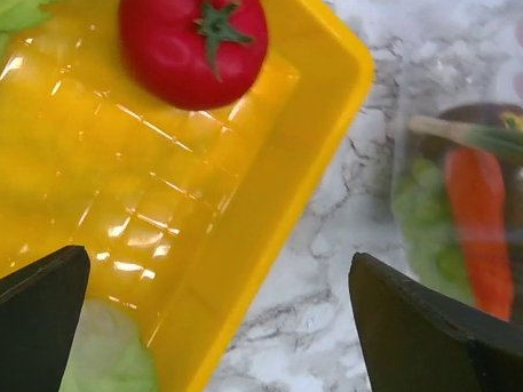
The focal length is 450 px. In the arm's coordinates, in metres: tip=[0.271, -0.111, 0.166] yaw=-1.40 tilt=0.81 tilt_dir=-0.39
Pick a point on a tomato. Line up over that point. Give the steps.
Tomato: at (192, 28)
Spot straight below the gripper: (105, 194)
Error right in the image: about 0.030 m
Error up in the image: about 0.089 m
Image right, in the arm's axes = (cos(yaw), sin(yaw)) = (cos(-1.40), sin(-1.40)) = (0.170, -0.985)
Image up, in the arm's axes = (-sin(yaw), cos(yaw)) = (0.985, 0.170)
Move = error right * image right + error up * image up = 0.030 * (0.170, -0.985) + 0.089 * (0.985, 0.170) = (0.093, -0.014) m
Target = tip + move = (0.271, -0.111) + (0.093, -0.014) = (0.364, -0.125) m
Length of the move = sqrt(0.093^2 + (-0.014)^2) = 0.094 m
Lined up before moving (within 0.02 m)? 0.094 >= 0.02, so no
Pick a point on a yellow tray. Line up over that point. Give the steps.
Yellow tray: at (192, 199)
Spot straight below the gripper: (105, 194)
Error right in the image: about 0.057 m
Error up in the image: about -0.008 m
Image right, in the arm's axes = (cos(yaw), sin(yaw)) = (cos(-1.40), sin(-1.40)) = (0.170, -0.985)
Image up, in the arm's axes = (-sin(yaw), cos(yaw)) = (0.985, 0.170)
Move = error right * image right + error up * image up = 0.057 * (0.170, -0.985) + (-0.008) * (0.985, 0.170) = (0.002, -0.058) m
Target = tip + move = (0.271, -0.111) + (0.002, -0.058) = (0.273, -0.169) m
Length of the move = sqrt(0.002^2 + (-0.058)^2) = 0.058 m
Lined up before moving (within 0.02 m)? 0.058 >= 0.02, so no
